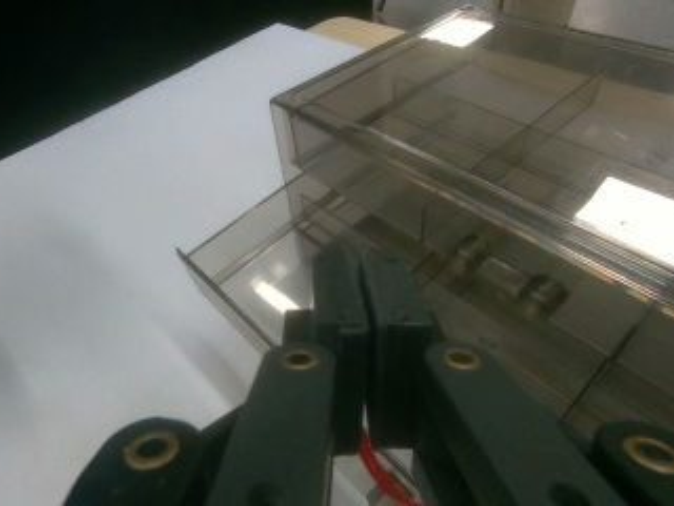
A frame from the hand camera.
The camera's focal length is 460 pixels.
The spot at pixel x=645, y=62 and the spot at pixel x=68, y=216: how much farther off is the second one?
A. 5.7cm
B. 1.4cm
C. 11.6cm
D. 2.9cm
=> C. 11.6cm
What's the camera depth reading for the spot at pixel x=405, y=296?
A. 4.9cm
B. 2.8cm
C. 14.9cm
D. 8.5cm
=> D. 8.5cm
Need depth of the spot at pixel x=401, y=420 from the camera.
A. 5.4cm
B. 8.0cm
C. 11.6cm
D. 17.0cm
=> B. 8.0cm
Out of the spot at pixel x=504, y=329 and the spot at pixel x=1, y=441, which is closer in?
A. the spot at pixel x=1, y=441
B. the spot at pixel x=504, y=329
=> B. the spot at pixel x=504, y=329
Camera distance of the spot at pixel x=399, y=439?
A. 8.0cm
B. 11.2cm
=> A. 8.0cm
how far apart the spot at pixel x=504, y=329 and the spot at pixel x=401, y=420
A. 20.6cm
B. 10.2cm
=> B. 10.2cm
